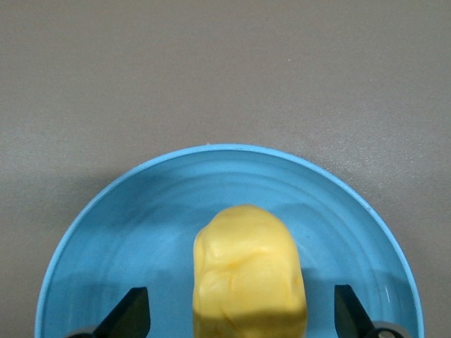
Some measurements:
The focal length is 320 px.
Prompt: how far are the fingertips from the plate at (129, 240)? Reply in plain English.
Response: I estimate 0.071 metres.

